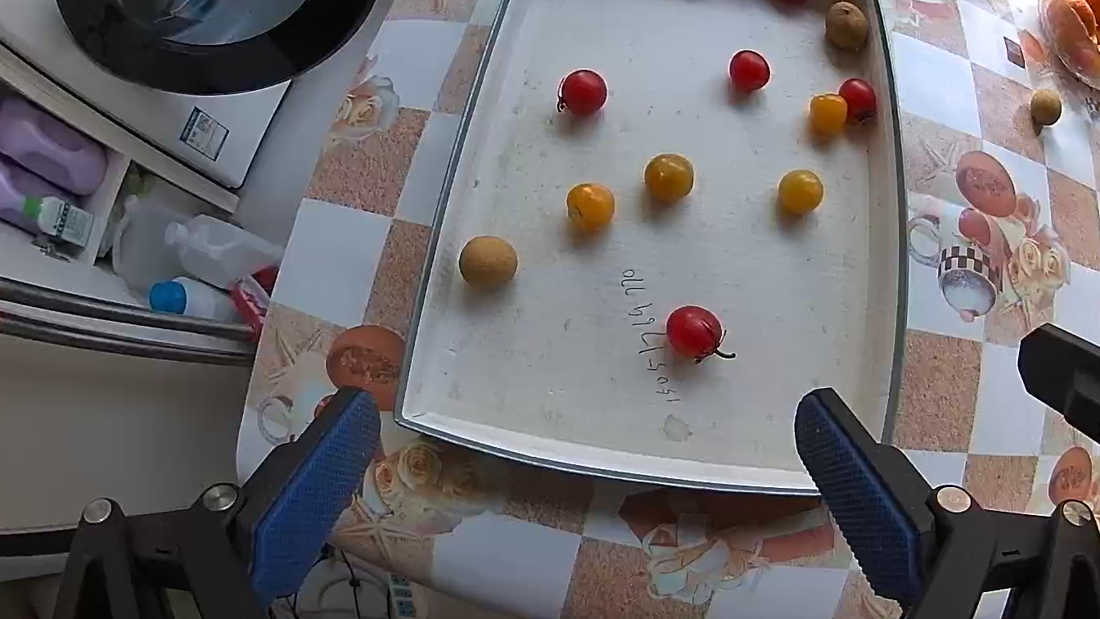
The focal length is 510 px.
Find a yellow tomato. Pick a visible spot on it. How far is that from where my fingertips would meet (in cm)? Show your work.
Where the fingertips would meet: at (585, 377), depth ≈ 13.1 cm
Yellow tomato: at (669, 175), depth ≈ 22.4 cm
Ahead = object depth − fingertip depth = 22.4 − 13.1 = 9.3 cm
Right of the fingertips ≈ 3.8 cm
Down from the fingertips ≈ -6.6 cm
Straight-line distance = √(ahead² + right² + down²) = √(9.3² + 3.8² + (-6.6)²) = 12.0 cm
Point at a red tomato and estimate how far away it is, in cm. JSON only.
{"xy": [583, 90], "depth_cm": 23.9}
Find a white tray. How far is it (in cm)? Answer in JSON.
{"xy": [538, 371], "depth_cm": 22.4}
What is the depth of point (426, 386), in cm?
22.1
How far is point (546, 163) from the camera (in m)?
0.250
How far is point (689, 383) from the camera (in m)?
0.218
